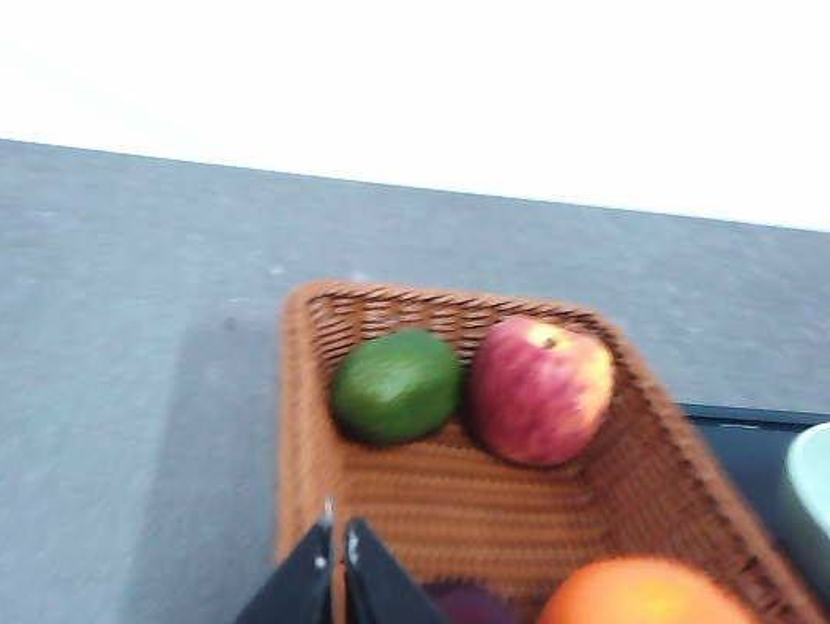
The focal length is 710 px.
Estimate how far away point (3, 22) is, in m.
0.621
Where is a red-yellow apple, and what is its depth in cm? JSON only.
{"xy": [542, 392], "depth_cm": 34.6}
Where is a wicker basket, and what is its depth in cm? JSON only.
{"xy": [452, 498], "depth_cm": 35.9}
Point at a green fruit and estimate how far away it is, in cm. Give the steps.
Position in the image: (400, 386)
Opposite edges: (330, 387), (461, 387)
Apparent size = 461 - 330 = 131 px
Actual size ≈ 6.9 cm
Depth = focal length * actual size / apparent size = 710 * 6.9 / 131 = 37.4 cm
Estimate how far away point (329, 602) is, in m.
0.103
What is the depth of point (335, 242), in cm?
60.7
